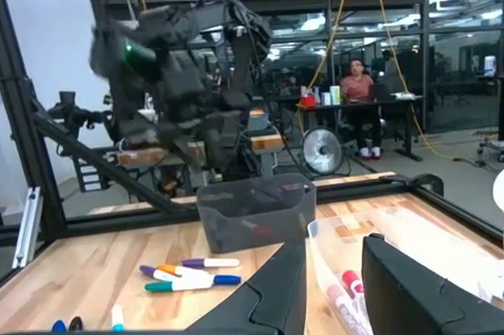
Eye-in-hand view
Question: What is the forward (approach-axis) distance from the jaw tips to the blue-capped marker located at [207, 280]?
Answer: 31.9 centimeters

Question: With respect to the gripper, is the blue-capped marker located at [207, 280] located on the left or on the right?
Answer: left

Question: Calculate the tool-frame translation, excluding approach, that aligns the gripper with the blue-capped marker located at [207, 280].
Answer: 14.4 centimeters left, 22.7 centimeters down

